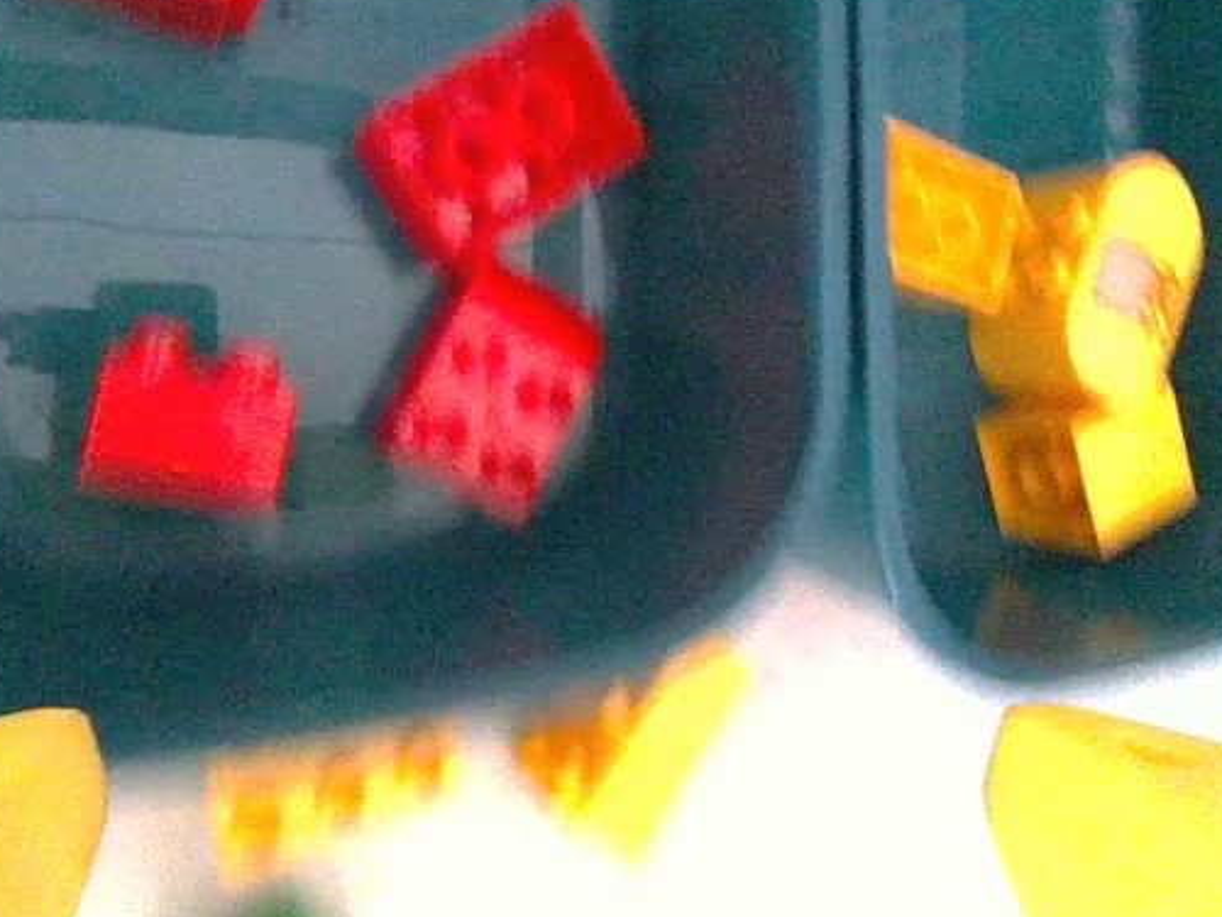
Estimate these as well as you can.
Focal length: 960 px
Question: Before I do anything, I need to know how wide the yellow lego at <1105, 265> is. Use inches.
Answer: 1.9 in

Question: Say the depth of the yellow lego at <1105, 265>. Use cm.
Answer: 23.7 cm

